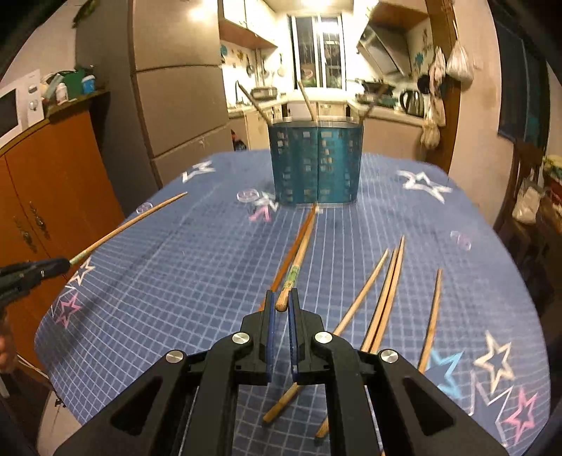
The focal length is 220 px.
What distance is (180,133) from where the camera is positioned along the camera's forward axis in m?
0.727

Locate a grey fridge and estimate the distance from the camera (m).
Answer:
[183, 105], 0.691 m

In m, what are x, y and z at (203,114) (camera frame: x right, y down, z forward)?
(-0.351, -0.567, 0.823)

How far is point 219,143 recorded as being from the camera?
0.994 meters

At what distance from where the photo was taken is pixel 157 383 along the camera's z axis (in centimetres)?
4.7

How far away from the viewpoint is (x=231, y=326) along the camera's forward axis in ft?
0.647

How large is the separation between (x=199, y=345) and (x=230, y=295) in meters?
0.067

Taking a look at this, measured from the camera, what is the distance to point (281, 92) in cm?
268.2

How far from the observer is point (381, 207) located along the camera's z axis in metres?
0.344

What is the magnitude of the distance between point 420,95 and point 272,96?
2021 mm

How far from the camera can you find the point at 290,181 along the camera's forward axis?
0.335 m

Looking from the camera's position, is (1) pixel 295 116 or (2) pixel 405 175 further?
(1) pixel 295 116

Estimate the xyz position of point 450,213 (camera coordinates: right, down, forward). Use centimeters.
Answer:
(32.7, -4.9, 31.7)

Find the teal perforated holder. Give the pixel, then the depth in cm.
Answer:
(316, 164), 31.3 cm

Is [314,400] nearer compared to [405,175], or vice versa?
[314,400]

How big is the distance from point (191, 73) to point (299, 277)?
95.0 cm

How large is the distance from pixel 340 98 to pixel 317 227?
282.4 centimetres

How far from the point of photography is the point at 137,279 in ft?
0.823

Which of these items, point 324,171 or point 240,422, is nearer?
point 240,422

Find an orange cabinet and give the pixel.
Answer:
(59,182)
